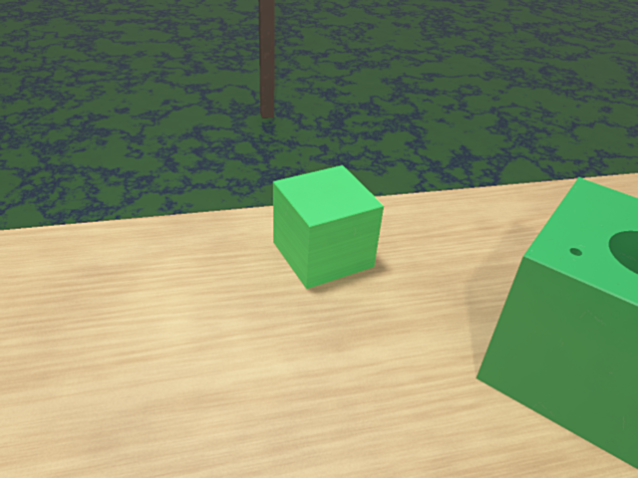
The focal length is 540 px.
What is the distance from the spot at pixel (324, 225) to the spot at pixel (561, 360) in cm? 12
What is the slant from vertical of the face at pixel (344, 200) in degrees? 90
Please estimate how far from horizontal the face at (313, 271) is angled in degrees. 90
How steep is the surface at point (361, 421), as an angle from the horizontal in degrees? 0
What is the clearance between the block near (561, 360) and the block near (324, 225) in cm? 8
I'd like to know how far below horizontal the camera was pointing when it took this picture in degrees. 39
